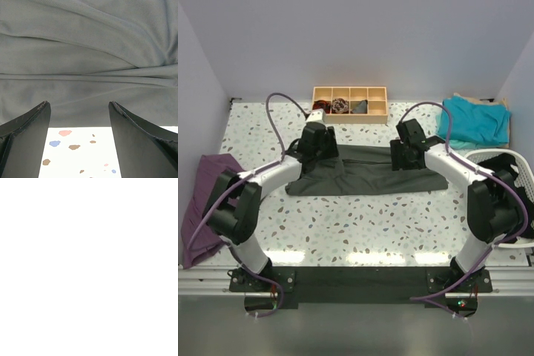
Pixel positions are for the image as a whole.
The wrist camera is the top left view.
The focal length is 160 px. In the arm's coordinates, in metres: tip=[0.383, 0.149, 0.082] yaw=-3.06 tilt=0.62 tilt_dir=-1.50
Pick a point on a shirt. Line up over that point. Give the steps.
Shirt: pixel (70, 60)
Where the gripper would land: (79, 86)
Offset right in the picture ≈ -0.012 m
Offset up in the picture ≈ 0.036 m
Picture right, in the arm's axes = (cos(yaw), sin(yaw)) = (cos(-3.06), sin(-3.06)) = (-0.997, -0.082)
Picture up, in the arm's axes = (-sin(yaw), cos(yaw)) = (0.082, -0.997)
Move = offset right × picture right + offset up × picture up = -0.012 × (-0.997, -0.082) + 0.036 × (0.082, -0.997) = (0.015, -0.035) m
New position = tip + move = (0.383, 0.149) + (0.015, -0.035) = (0.398, 0.114) m
Length of the move = √(0.015² + (-0.035)²) = 0.038 m
Lined up before the move (within 0.02 m)? 0.038 ≥ 0.02, so no
